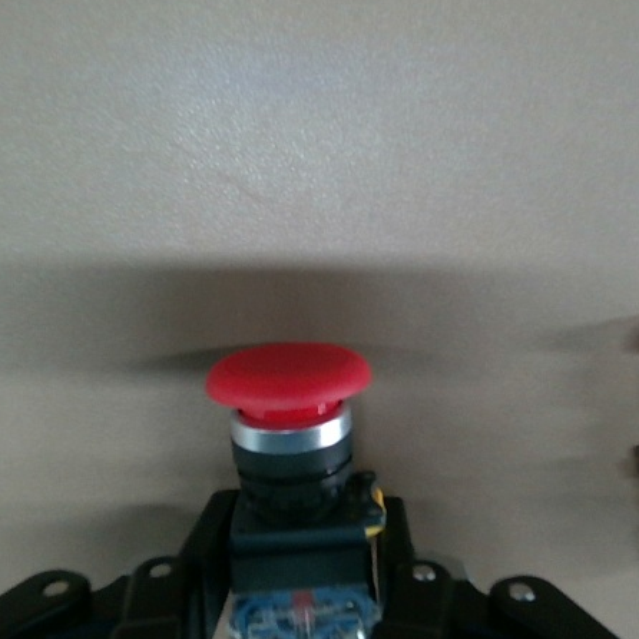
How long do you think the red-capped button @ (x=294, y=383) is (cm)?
Maybe 3.7cm.
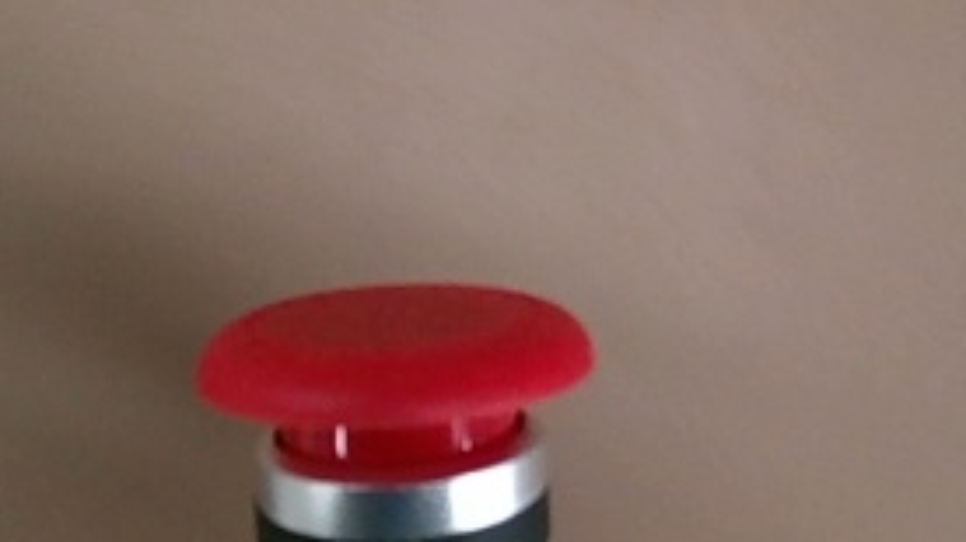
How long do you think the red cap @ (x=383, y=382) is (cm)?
Maybe 3.6cm.
